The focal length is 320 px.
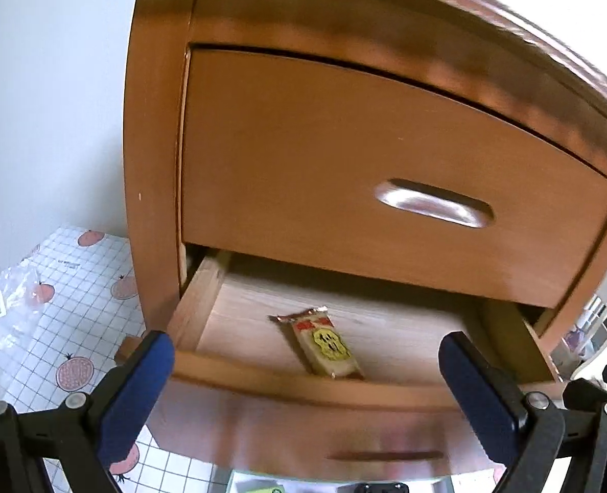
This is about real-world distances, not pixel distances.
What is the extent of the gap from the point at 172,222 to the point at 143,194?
3.3 cm

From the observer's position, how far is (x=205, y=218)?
0.758 feet

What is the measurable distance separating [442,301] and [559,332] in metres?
0.173

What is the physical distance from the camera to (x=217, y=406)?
0.162 m

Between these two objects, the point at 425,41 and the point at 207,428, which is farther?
the point at 207,428

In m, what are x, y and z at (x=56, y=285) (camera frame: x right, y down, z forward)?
(-0.505, 0.082, 0.491)

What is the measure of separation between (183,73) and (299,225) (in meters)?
0.135

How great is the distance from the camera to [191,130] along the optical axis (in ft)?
0.638

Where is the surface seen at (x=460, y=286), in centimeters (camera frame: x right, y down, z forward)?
(13.7, 3.6, 24.9)

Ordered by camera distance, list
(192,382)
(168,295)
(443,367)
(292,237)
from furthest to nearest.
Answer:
(168,295) > (292,237) > (192,382) > (443,367)

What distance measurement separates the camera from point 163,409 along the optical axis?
0.174 metres

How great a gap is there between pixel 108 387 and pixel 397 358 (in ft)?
0.965

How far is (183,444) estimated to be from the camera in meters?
0.205

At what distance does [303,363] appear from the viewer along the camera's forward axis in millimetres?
280

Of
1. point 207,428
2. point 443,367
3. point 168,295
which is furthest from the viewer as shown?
point 168,295

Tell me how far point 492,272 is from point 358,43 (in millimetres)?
211

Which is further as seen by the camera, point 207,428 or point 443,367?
point 207,428

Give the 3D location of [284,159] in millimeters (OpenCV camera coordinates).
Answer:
(-13, -58, 203)

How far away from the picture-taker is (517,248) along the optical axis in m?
0.224

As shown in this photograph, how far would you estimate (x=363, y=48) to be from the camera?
0.519ft

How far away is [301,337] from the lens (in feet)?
0.931

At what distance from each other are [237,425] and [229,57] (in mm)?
232
